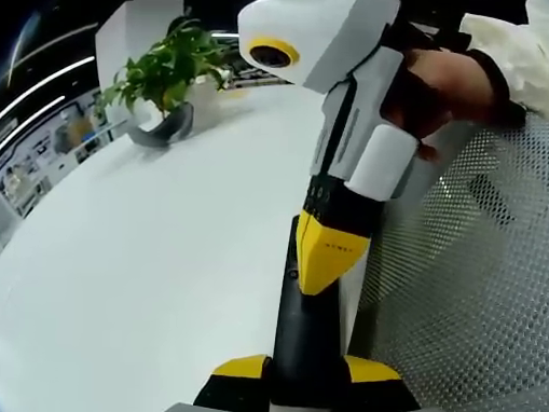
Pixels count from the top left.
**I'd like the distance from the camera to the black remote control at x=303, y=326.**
0.104 m.

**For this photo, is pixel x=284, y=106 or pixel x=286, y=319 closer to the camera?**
Pixel x=286, y=319.

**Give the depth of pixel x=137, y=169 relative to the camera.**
0.411 m.

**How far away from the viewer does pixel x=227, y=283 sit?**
0.163 m.

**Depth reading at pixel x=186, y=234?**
0.217 m.

